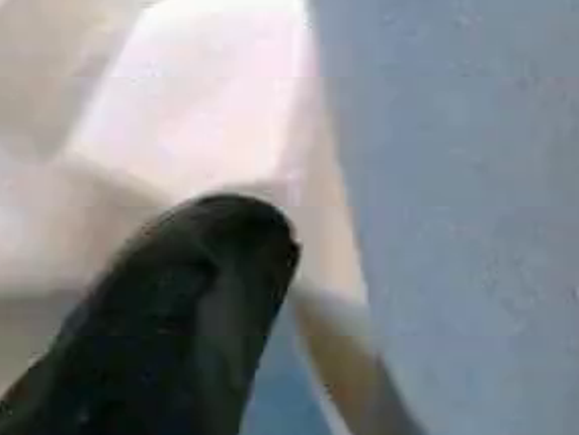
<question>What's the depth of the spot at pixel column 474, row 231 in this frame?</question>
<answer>2.3 in</answer>
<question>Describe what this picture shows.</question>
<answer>A dark, rounded object reaches in from the lower left in front of pale, brightly lit surfaces, with a large blue-grey surface on the right.</answer>
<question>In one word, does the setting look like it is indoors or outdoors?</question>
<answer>Indoors</answer>
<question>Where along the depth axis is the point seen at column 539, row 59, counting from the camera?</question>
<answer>1.9 in</answer>
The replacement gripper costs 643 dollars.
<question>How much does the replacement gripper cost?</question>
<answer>643 dollars</answer>
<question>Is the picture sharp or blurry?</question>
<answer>The picture is blurry.</answer>
